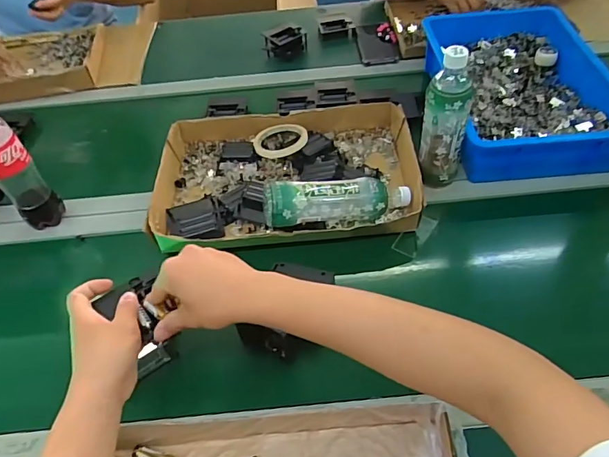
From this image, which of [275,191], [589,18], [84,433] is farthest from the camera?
[589,18]

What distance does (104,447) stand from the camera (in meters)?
0.42

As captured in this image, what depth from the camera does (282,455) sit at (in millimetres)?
491

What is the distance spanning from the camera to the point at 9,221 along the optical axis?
2.541 ft

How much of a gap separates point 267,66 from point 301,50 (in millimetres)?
91

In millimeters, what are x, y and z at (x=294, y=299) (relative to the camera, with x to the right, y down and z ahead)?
(-10, 71, 449)

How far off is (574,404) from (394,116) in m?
0.61

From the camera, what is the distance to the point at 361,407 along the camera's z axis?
0.47m

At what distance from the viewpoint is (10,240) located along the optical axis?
75.9 cm

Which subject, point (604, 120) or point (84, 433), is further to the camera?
point (604, 120)

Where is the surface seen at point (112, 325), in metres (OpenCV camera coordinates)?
(-0.197, 0.100, 0.472)

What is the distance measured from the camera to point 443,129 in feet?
2.13

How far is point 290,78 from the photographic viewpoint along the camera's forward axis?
99.0 centimetres

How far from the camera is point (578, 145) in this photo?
65.6 centimetres

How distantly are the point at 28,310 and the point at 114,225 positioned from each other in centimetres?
21.5

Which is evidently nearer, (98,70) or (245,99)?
(245,99)

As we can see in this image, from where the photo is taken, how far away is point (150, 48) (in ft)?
3.78

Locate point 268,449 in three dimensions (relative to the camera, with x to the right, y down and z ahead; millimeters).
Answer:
(-39, 246, 498)

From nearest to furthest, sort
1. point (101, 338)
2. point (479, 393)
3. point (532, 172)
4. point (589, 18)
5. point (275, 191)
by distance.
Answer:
point (479, 393) → point (101, 338) → point (275, 191) → point (532, 172) → point (589, 18)

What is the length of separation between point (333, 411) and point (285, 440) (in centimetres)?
7.5

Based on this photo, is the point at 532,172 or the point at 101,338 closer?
the point at 101,338

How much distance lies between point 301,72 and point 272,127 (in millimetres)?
245

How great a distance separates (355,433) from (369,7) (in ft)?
3.53
